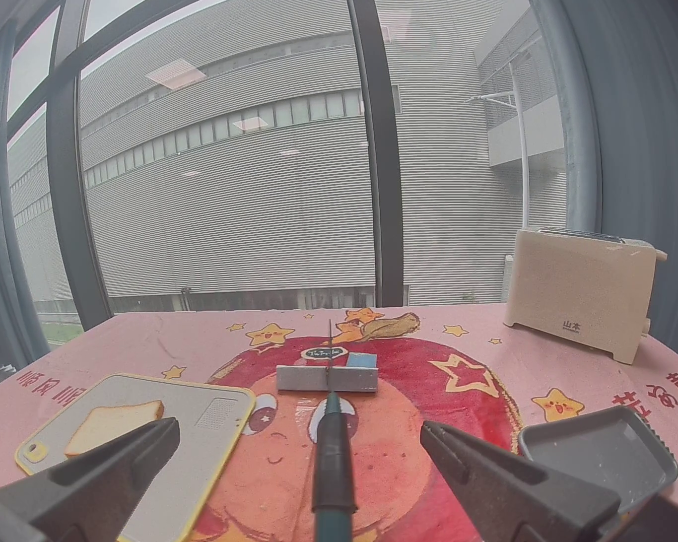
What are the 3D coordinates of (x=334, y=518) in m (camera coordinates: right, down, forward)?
(0.002, 0.127, 0.100)

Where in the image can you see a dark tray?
[605, 448]

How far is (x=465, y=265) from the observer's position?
2.893 ft

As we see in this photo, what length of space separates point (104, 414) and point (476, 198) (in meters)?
1.047

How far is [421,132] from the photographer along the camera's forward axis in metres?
0.795

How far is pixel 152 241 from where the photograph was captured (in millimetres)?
991

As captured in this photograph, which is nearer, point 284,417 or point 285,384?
point 284,417

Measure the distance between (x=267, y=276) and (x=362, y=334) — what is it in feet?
2.159

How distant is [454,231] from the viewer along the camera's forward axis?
85.9 centimetres

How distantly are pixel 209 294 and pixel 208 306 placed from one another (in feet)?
0.194

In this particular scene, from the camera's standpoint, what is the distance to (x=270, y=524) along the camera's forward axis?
0.127 meters

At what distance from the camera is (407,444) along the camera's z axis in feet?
0.662

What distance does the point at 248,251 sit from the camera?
38.24 inches

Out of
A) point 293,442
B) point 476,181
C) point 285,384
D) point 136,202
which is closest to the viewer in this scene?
point 293,442

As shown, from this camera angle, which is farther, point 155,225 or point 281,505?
point 155,225

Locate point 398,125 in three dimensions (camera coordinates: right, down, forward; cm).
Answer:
(20.0, -46.9, 79.1)

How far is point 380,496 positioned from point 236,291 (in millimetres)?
979

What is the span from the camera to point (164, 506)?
0.122m
